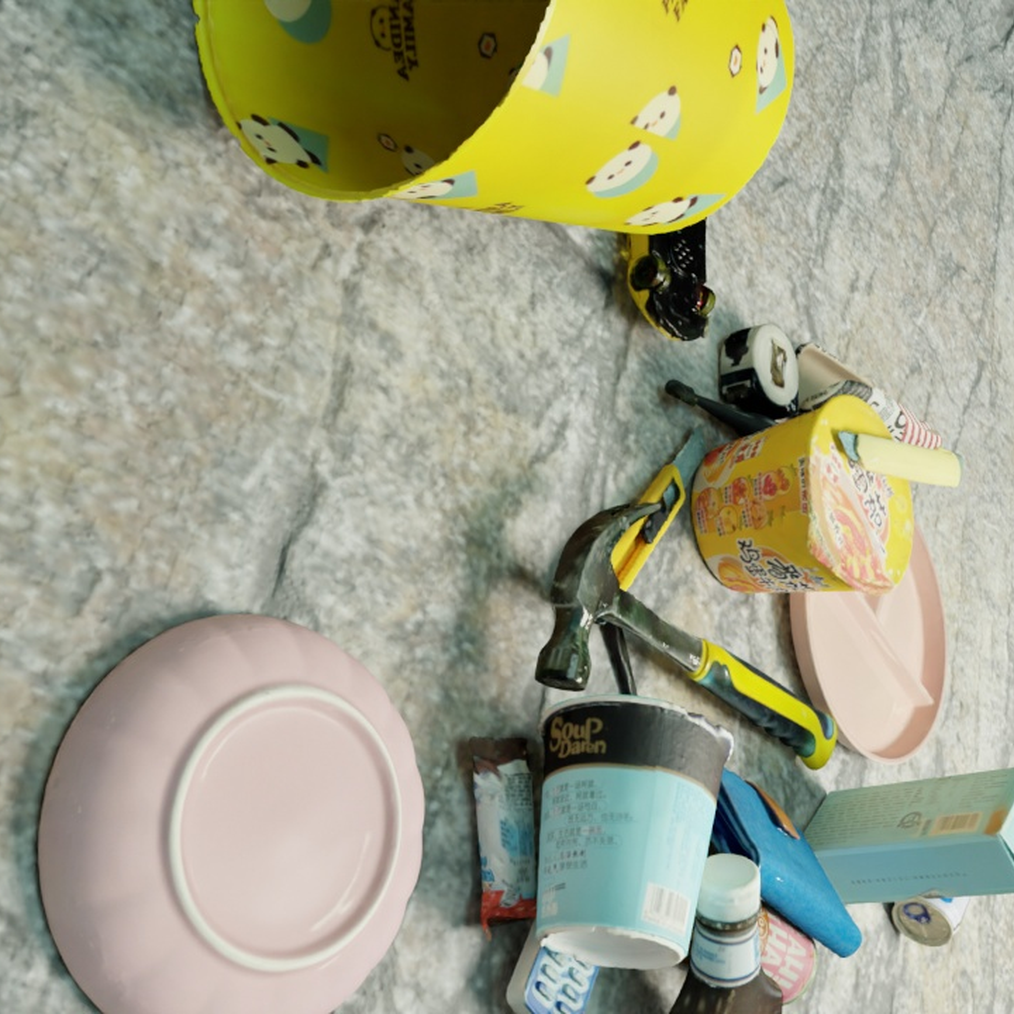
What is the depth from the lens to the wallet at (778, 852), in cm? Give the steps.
Edges: (719, 792), (855, 952)
Real span parallel to the image plane ≈ 13.6 cm
Apparent span = √((855 - 719)² + (952 - 792)²) = 210 px
Focal length ≈ 1290 px
Depth = focal length · real span / apparent span = 1290 · 13.6 / 210 = 83.5 cm
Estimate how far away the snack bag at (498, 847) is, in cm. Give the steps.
Edges: (492, 737), (516, 919)
Real span parallel to the image plane ≈ 9.9 cm
Apparent span = √((516 - 492)² + (919 - 737)²) = 184 px
Depth = focal length · real span / apparent span = 1290 · 9.9 / 184 = 69.4 cm
